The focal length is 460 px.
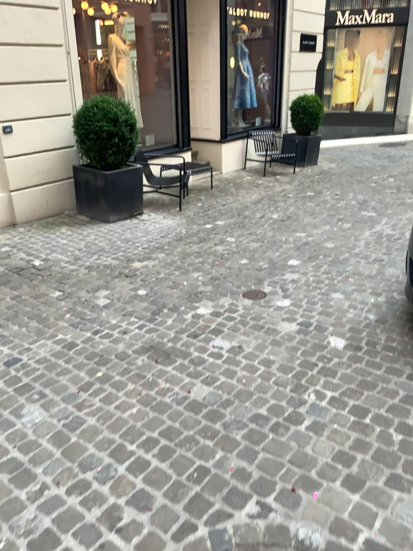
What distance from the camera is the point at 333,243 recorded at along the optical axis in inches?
173

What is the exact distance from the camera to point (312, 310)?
121 inches

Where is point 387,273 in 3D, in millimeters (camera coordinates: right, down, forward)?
(1429, 31, 3621)

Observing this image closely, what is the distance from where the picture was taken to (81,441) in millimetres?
2010

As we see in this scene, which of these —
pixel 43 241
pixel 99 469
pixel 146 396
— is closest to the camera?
pixel 99 469

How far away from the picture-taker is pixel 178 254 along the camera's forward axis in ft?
14.3

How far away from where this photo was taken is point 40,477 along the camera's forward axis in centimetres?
184

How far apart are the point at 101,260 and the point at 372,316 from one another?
2453 mm

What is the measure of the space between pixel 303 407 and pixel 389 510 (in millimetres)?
612

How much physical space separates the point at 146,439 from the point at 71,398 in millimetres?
523

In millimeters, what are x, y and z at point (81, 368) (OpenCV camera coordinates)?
(-688, 547, 2555)

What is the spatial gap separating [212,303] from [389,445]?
5.29 feet

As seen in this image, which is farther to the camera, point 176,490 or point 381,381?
point 381,381

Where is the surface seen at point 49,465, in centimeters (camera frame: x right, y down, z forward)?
(-64, 81, 190)

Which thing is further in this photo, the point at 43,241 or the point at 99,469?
the point at 43,241

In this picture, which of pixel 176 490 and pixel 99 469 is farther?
pixel 99 469

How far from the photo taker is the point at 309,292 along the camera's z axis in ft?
11.0

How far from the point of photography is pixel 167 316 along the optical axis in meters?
3.10

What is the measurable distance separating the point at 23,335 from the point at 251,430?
1.68 m

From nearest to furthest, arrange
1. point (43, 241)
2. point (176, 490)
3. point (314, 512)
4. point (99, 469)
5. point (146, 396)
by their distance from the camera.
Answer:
point (314, 512) → point (176, 490) → point (99, 469) → point (146, 396) → point (43, 241)

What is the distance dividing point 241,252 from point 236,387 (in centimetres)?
212

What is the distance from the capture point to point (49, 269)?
4.12 metres

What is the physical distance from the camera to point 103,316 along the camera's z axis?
124 inches
